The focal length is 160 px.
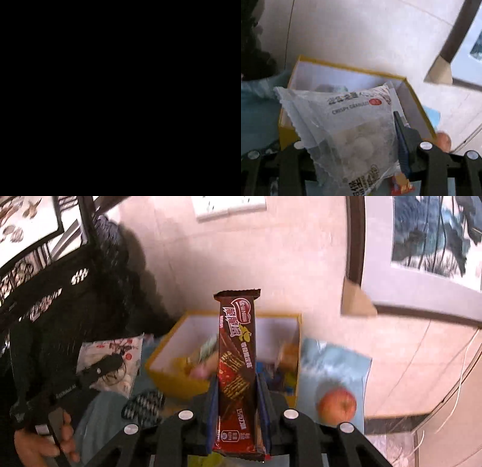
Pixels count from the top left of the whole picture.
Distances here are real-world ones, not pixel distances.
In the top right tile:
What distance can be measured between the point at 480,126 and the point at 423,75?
841 mm

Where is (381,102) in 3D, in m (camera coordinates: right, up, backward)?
(0.015, -0.004, -0.118)

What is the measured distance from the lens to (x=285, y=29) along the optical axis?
36.9 centimetres

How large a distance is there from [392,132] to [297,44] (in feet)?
1.312

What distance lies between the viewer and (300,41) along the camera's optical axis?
0.401 metres

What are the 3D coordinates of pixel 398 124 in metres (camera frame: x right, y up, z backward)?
(0.025, -0.018, -0.105)

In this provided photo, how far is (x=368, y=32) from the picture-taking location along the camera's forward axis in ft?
1.341

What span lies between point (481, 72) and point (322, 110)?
2.267ft

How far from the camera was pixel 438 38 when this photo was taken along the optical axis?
44.1cm

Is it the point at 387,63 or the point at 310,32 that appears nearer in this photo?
the point at 310,32

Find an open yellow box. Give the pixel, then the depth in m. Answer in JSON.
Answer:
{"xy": [352, 75], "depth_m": 0.443}

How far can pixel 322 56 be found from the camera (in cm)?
44.2

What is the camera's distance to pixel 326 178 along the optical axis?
7.7 centimetres

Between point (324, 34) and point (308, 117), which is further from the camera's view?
point (324, 34)

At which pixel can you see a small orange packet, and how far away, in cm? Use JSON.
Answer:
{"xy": [401, 186], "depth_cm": 31.4}

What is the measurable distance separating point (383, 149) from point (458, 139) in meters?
1.195

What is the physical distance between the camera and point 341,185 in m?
0.077

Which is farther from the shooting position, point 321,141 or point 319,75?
point 319,75

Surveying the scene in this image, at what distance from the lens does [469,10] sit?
1.141 feet
